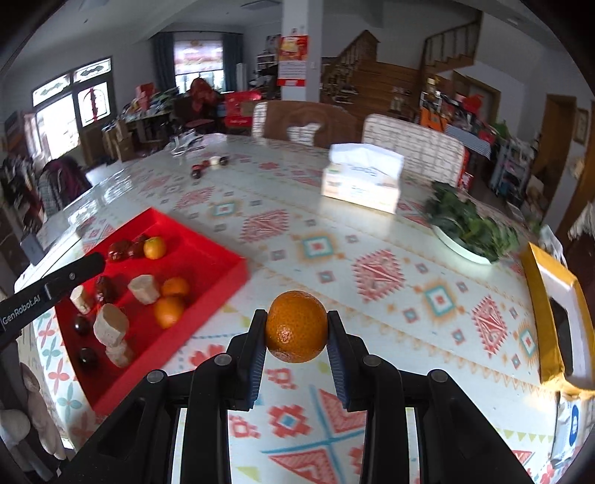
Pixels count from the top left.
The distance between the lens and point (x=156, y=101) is 262cm.
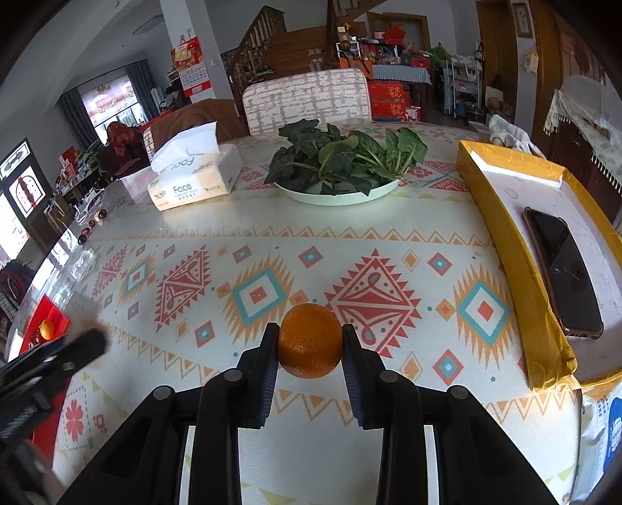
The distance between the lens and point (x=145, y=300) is 22cm.
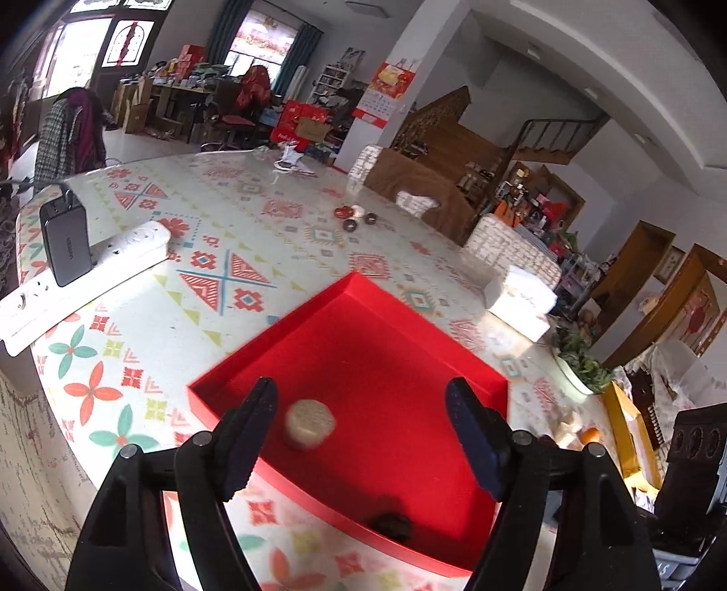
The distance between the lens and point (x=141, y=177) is 34cm.
